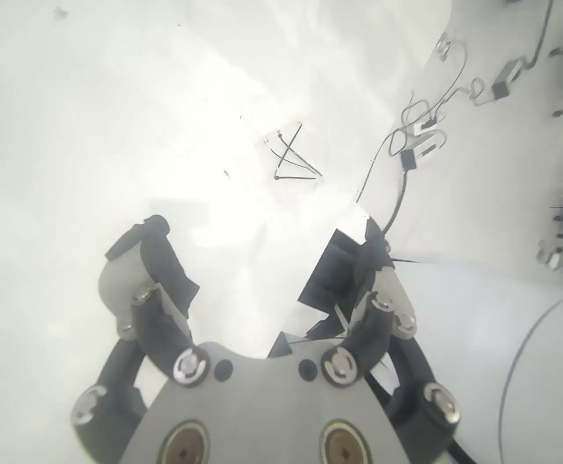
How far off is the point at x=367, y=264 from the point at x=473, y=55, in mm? 2210 millimetres
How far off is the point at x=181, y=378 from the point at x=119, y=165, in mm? 259 millimetres
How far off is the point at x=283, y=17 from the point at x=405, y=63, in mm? 236 millimetres
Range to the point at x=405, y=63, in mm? 348 millimetres
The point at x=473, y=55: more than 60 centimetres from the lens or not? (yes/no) yes
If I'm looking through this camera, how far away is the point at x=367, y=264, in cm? 10.5 centimetres
